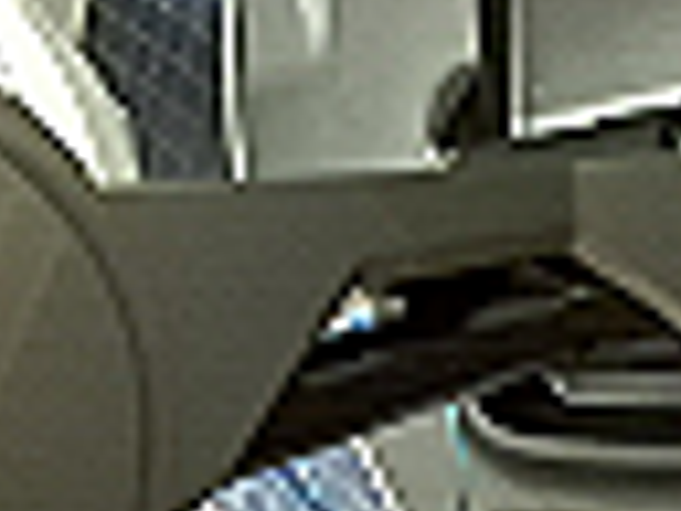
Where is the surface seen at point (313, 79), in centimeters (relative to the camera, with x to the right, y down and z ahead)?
(-1.7, -12.4, 68.8)

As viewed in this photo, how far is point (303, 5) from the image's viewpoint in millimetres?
692

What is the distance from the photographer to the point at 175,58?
1219 mm

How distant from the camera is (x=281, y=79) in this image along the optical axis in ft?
2.325

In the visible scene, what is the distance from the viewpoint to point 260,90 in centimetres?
72.5

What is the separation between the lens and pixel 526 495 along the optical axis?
55.9cm

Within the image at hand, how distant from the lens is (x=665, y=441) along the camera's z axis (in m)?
0.480

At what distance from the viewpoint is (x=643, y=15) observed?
0.534 m

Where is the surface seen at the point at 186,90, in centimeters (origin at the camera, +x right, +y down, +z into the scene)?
(-18.7, -20.2, 121.4)

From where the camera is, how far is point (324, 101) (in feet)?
2.241

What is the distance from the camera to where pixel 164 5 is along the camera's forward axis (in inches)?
48.16
